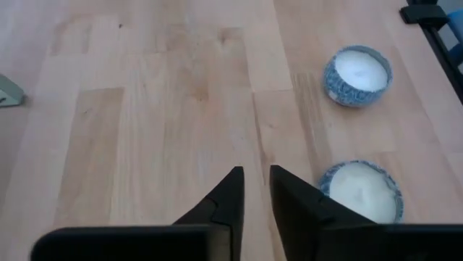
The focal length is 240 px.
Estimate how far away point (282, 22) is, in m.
0.30
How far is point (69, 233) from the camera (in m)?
0.04
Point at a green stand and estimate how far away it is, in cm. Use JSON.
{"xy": [11, 93], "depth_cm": 23.5}
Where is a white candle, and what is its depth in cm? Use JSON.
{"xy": [360, 69], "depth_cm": 23.4}
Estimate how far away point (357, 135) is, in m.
0.24
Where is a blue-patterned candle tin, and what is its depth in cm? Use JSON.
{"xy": [352, 97], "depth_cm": 23.0}
